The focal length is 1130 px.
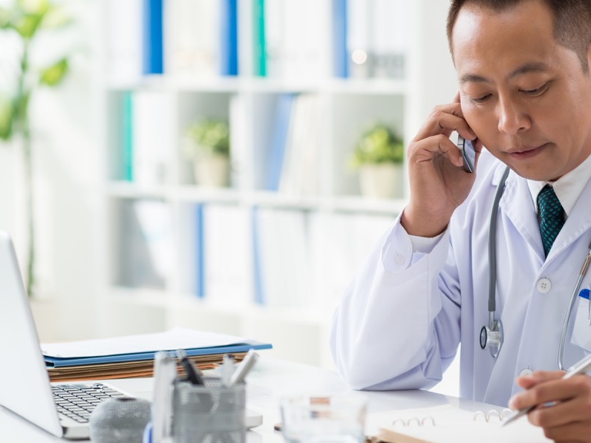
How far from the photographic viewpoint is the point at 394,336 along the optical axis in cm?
174

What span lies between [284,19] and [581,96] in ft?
7.48

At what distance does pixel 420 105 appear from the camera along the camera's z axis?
3485 mm

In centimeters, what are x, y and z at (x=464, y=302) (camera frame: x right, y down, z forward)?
(29, 14, 190)

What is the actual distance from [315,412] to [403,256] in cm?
65

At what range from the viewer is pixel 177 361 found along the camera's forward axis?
179cm

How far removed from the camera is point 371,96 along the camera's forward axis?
386cm

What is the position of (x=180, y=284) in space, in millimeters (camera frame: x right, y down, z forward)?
(-428, 234, 4208)

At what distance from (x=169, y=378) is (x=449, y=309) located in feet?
2.55

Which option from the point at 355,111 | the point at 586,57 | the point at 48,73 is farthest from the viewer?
the point at 48,73

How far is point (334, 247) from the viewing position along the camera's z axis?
3823 millimetres

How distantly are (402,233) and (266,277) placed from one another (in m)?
2.25

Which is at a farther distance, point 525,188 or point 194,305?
point 194,305

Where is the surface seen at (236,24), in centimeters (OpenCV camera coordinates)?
(-21, -70, 402)

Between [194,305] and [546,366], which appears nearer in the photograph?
[546,366]

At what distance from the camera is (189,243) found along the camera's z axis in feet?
13.9

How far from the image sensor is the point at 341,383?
181 centimetres

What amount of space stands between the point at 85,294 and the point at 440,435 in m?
3.89

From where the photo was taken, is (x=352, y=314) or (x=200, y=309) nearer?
(x=352, y=314)

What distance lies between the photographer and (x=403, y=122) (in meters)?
3.77

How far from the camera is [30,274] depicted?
465 centimetres

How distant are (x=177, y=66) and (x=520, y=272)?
2.59 m

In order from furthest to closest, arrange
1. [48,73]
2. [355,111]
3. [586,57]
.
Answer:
[48,73]
[355,111]
[586,57]
